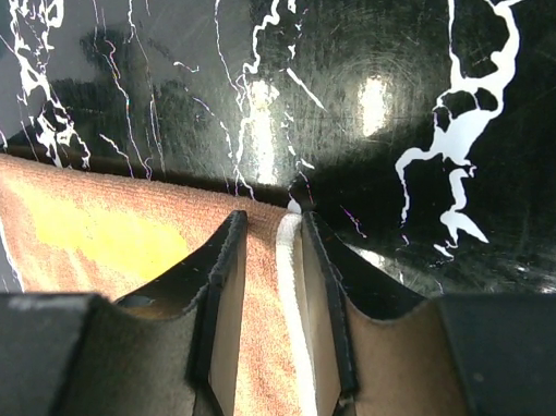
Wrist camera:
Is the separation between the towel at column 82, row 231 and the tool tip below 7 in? yep
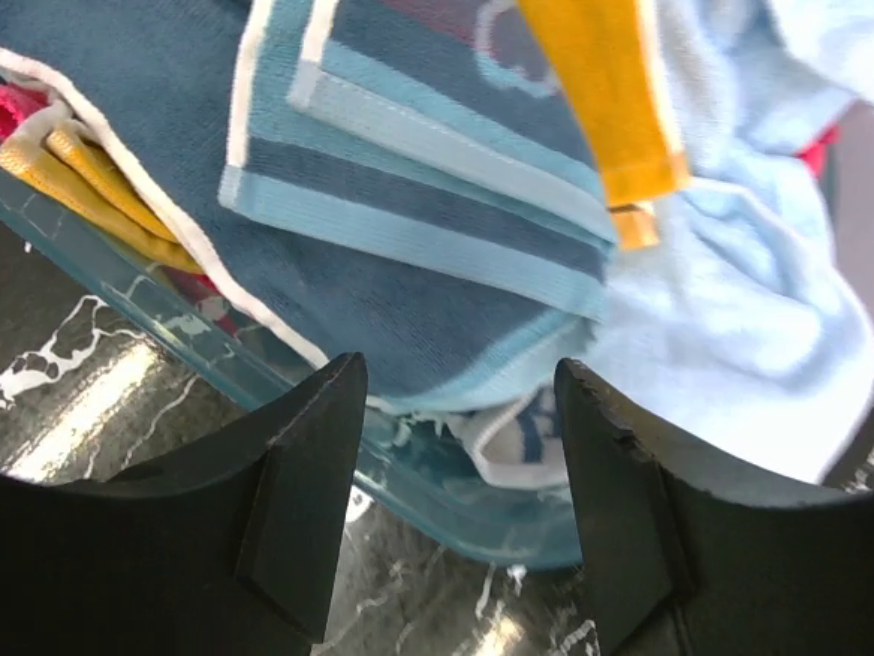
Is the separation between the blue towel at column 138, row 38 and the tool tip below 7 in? yep
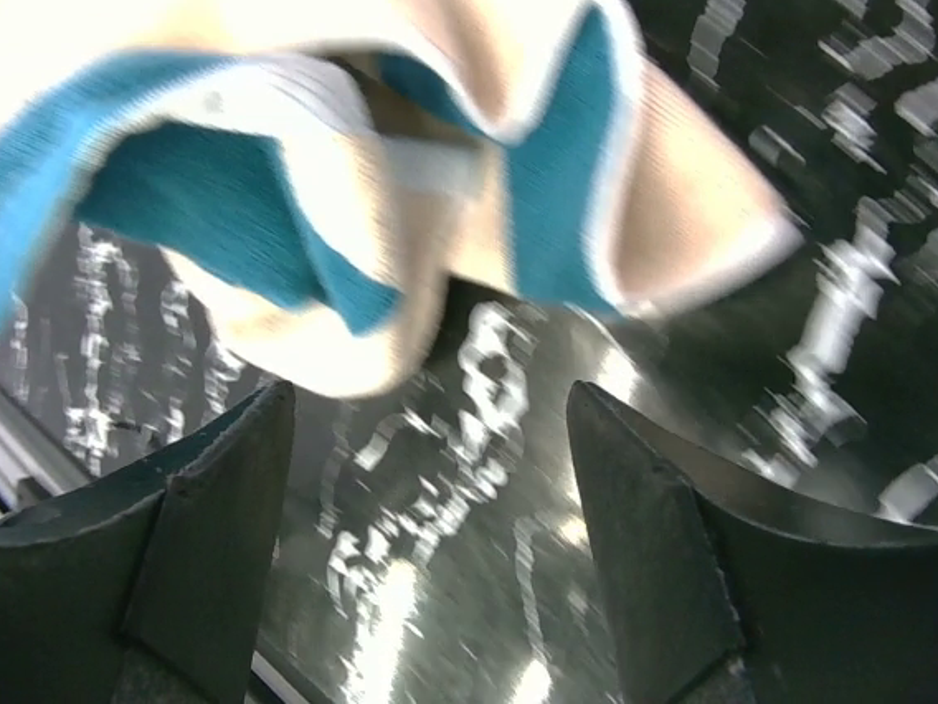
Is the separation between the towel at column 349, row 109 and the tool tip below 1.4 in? nope
